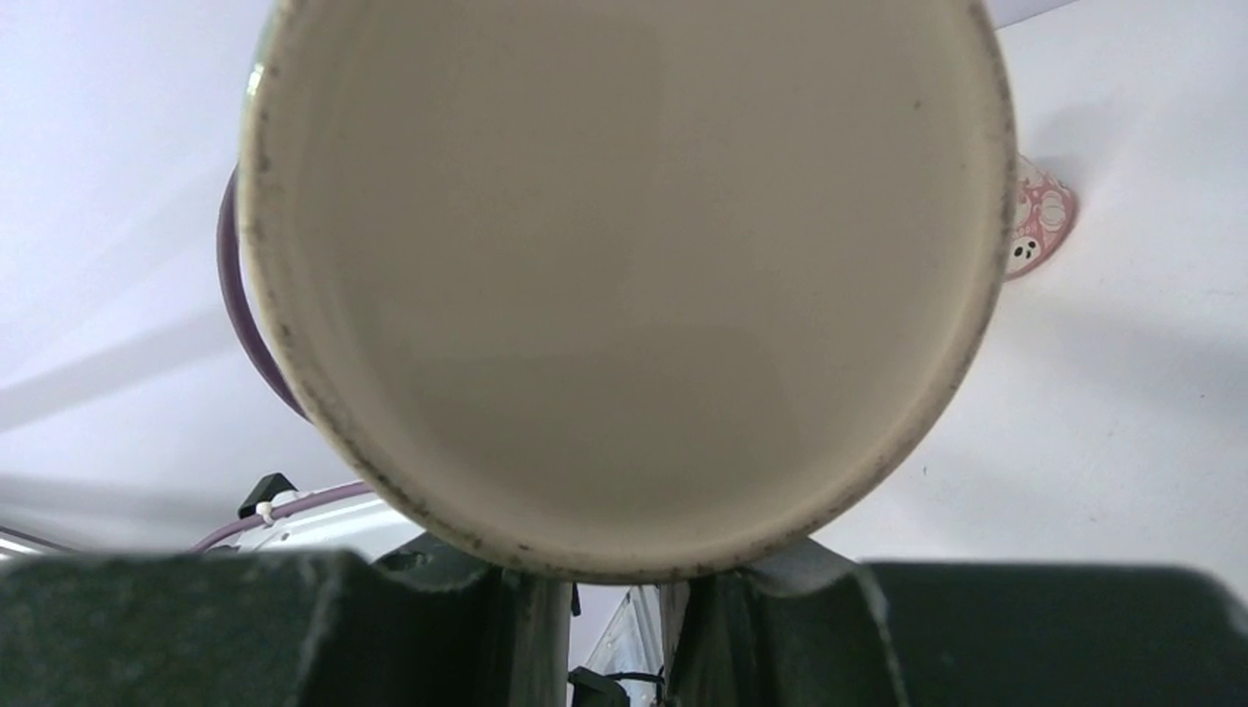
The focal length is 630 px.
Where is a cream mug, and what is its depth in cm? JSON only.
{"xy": [626, 221], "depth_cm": 8.1}
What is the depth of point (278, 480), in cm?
42.9
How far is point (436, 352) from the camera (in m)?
0.08
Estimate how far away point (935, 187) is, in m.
0.08
